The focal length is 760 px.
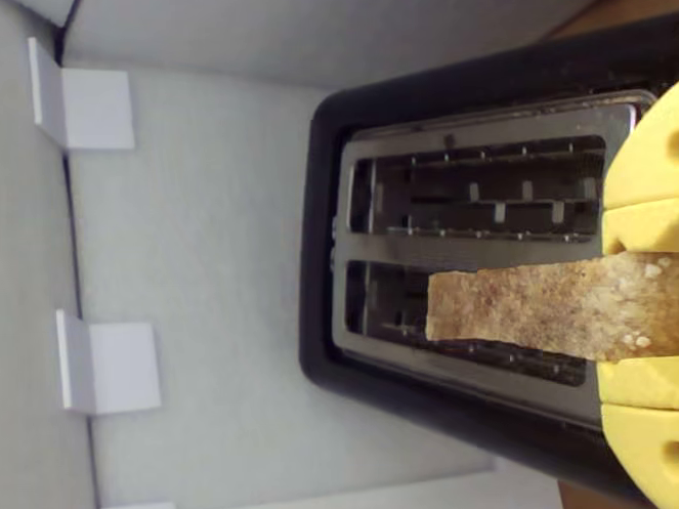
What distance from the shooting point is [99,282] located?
24.60 inches

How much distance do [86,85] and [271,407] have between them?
332mm

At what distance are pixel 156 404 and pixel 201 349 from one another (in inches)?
2.57

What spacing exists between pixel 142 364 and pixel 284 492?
0.549 feet

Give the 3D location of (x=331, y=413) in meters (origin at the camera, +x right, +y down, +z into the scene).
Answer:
(-0.005, 0.146, 0.704)

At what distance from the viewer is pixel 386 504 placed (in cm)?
70.2

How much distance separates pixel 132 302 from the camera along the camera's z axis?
0.635 meters

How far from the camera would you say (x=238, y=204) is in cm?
71.8

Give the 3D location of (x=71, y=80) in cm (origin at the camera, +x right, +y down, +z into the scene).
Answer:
(-23.4, -15.6, 65.8)

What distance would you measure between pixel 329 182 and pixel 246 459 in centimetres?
24.5

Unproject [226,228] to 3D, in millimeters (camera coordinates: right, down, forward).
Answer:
(-102, -25, 704)

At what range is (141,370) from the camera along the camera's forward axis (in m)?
0.620

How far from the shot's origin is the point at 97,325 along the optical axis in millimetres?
611

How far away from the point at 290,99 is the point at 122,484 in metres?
0.413

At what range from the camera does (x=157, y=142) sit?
0.691 m

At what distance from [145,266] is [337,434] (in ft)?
0.766

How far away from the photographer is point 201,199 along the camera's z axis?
0.699 metres

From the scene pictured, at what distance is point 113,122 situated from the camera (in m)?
0.669
